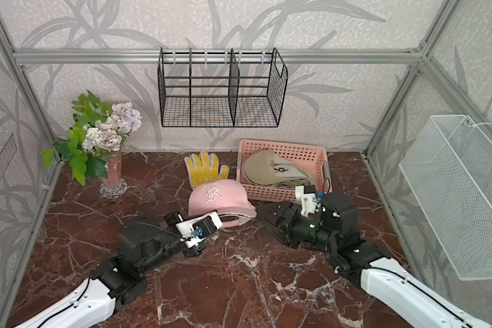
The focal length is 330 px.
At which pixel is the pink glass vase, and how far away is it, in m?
(114, 187), 1.086 m
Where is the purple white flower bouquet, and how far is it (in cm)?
(99, 130), 85.2 cm
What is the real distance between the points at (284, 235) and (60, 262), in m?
0.64
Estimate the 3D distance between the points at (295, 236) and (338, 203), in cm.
12.8
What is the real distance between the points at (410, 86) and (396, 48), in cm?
13.1
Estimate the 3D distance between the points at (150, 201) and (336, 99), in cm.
71.6
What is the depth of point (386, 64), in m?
1.01
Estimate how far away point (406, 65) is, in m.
0.99
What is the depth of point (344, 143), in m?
1.26
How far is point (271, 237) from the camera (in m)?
1.00
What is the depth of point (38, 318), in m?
0.48
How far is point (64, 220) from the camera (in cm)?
105.1
